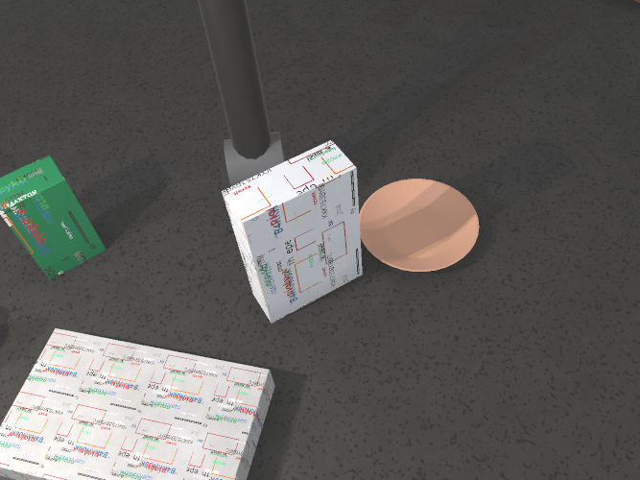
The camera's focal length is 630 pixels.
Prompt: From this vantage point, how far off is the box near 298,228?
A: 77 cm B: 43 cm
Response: A

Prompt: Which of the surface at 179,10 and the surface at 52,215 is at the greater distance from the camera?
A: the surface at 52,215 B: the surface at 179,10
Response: B

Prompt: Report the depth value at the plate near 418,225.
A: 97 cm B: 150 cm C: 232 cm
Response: A

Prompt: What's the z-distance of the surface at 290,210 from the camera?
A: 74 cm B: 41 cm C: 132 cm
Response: A

